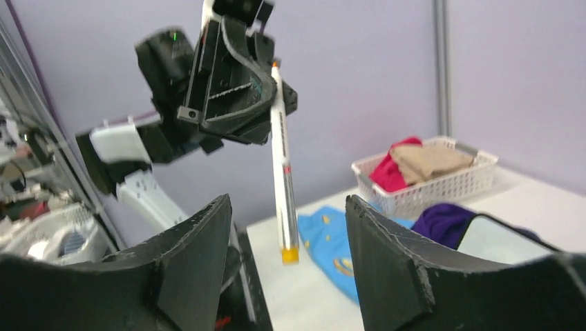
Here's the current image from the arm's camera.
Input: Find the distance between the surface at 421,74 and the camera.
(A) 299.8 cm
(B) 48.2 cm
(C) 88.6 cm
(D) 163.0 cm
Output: (C) 88.6 cm
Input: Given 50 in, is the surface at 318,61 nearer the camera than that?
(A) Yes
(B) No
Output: (A) Yes
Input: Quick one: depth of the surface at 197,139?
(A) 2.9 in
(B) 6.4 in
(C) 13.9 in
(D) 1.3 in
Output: (C) 13.9 in
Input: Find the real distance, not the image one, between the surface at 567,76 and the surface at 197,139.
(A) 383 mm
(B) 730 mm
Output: (B) 730 mm
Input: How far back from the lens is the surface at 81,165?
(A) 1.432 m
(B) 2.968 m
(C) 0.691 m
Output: (C) 0.691 m
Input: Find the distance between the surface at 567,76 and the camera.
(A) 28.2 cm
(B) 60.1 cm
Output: (B) 60.1 cm
